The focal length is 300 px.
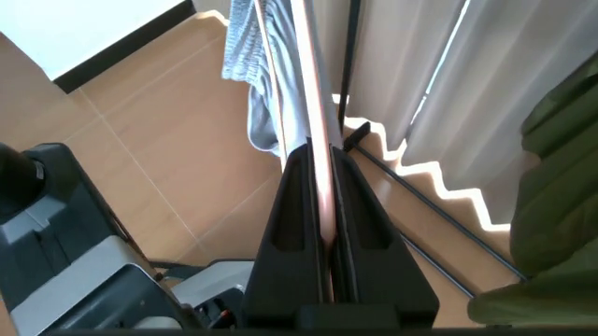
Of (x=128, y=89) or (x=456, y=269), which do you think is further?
(x=128, y=89)

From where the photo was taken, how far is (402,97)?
0.985 m

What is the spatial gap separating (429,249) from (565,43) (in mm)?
717

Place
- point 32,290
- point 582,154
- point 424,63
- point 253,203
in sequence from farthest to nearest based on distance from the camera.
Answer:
point 253,203
point 424,63
point 582,154
point 32,290

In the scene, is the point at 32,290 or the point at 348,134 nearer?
the point at 32,290

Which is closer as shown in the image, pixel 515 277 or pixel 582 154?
pixel 582 154

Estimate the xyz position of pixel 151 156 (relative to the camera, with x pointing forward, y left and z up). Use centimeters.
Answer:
(127.5, 61.3, 5.4)

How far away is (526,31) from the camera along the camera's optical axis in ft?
1.980

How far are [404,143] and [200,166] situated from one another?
0.798 metres

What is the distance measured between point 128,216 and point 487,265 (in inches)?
51.05

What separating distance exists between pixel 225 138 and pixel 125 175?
43.2cm

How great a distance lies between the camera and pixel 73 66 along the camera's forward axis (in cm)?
144.7

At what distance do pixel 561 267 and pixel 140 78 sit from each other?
1.638 meters

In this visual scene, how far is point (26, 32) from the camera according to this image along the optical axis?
1247mm

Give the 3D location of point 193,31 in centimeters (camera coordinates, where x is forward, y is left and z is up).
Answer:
(157.6, 54.3, 71.7)

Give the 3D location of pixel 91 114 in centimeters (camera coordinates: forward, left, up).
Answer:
(139.2, 95.4, 25.4)

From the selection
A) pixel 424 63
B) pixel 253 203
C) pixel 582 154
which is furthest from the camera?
pixel 253 203

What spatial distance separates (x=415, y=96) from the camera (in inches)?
36.70

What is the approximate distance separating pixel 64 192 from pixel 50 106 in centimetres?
133.8

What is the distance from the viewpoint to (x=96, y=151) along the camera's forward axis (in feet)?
4.271

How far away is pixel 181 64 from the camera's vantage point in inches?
58.43

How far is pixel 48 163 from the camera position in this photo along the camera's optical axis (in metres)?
0.446

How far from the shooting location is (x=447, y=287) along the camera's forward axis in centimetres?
100.2
